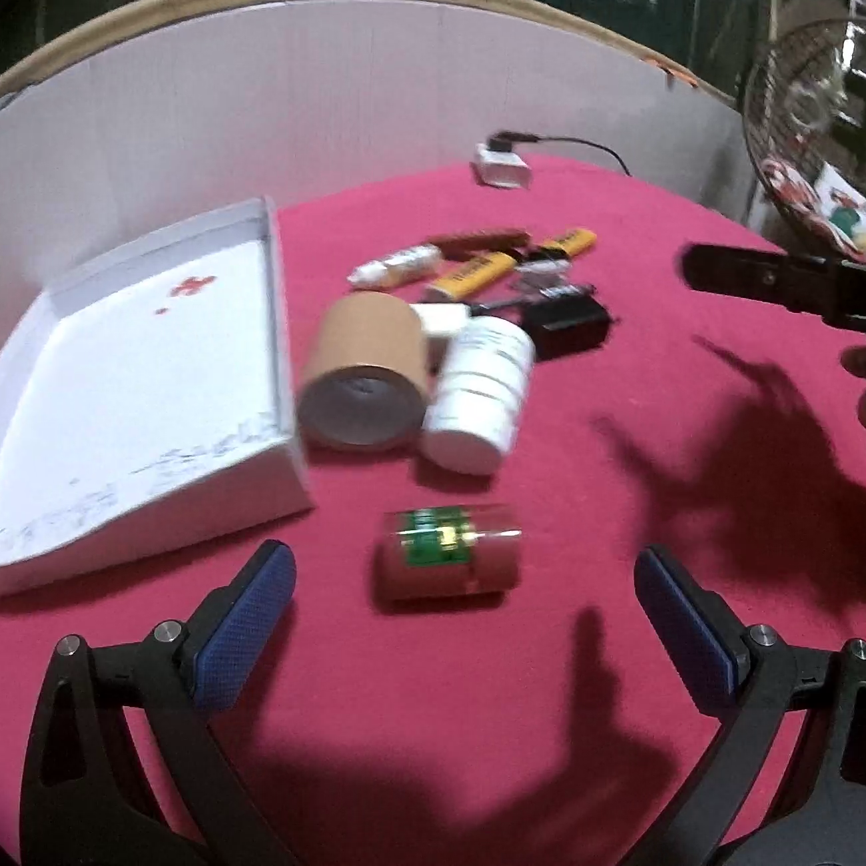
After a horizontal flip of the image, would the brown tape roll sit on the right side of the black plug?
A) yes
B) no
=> A
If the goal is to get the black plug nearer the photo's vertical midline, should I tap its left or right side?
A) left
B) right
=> B
